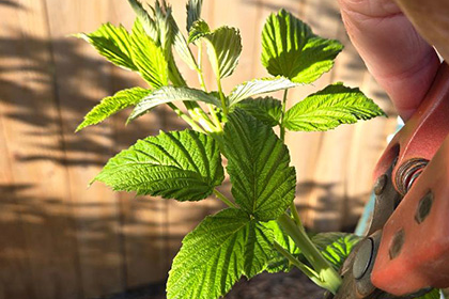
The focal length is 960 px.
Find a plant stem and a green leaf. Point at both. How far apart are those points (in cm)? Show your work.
Plant stem: pixel (311, 254), depth ~ 47.8 cm
Green leaf: pixel (167, 167), depth ~ 45.2 cm
Gap in the image plane ~ 8.1 cm
Depth gap = 47.8 - 45.2 = 2.6 cm
Distance = sqrt(gap in the image plane**2 + depth gap**2) = sqrt(8.1**2 + 2.6**2) = 8.5 cm
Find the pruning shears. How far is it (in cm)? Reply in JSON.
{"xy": [430, 208], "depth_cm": 37.1}
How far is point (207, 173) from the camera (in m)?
0.455
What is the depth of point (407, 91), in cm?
47.3
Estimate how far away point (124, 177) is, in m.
0.449
